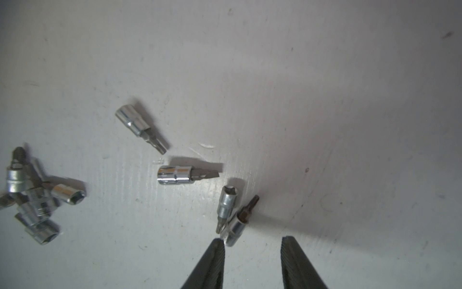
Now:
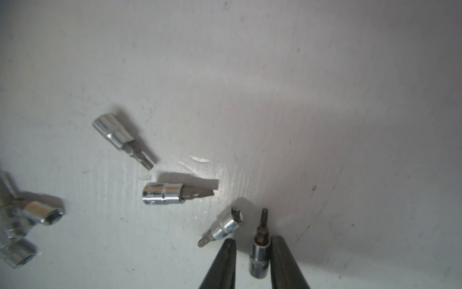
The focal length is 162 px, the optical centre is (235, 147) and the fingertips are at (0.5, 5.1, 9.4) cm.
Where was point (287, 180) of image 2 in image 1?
[283, 163]
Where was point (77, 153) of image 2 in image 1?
[99, 141]
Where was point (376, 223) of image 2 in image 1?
[362, 201]
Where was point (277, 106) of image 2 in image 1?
[276, 89]
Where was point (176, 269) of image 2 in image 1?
[185, 245]
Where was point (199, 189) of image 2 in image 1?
[206, 171]
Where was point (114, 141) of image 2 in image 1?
[133, 129]
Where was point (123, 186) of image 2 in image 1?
[138, 170]
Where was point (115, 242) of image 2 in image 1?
[130, 221]
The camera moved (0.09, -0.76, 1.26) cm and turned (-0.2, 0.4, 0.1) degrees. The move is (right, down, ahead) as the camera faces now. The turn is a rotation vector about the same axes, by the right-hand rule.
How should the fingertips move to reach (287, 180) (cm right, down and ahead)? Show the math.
Match in image 1: (283, 163)
Lens distortion: small
With the camera's turn undone = (283, 163) rotated by (0.2, -0.4, -0.1) degrees = (282, 162)
Parallax in y = 162 - 180 = -18 px
Pixels from centre = 162 - 147 = 15 px
Depth = (focal length * move down - pixels from centre * move ahead) / parallax = (162 * (-0.76) - 15 * 1.26) / (-18) = (-123.12 - 18.9) / (-18) = -142.02 / (-18) = 7.9 cm
Right of the camera = (x - centre x) * depth / focal length = (287 - 235) * 7.9 / 162 = 2.5 cm
Down from the camera = (y - centre y) * depth / focal length = (180 - 147) * 7.9 / 162 = 1.6 cm
From the fingertips = (right, down, depth) - fingertips = (2.5, 1.6, 7.9) - (0.5, 5.1, 9.4) = (2.0, -3.5, -1.5) cm
Between the fingers? no
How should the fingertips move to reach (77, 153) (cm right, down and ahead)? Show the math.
Match in image 1: (99, 141)
Lens distortion: small
With the camera's turn undone = (99, 141) rotated by (0.2, -0.4, -0.1) degrees = (97, 141)
Parallax in x = 97 - 77 = 20 px
Pixels from centre = 97 - 235 = -138 px
Depth = (focal length * move right - pixels from centre * move ahead) / parallax = (162 * 0.09 - (-138) * 1.26) / 20 = (14.58 - (-173.88)) / 20 = 188.46 / 20 = 9.4 cm
Right of the camera = (x - centre x) * depth / focal length = (77 - 235) * 9.4 / 162 = -9.2 cm
Down from the camera = (y - centre y) * depth / focal length = (153 - 147) * 9.4 / 162 = 0.3 cm
From the fingertips = (right, down, depth) - fingertips = (-9.2, 0.3, 9.4) - (0.5, 5.1, 9.4) = (-9.7, -4.8, 0.0) cm
Between the fingers? no
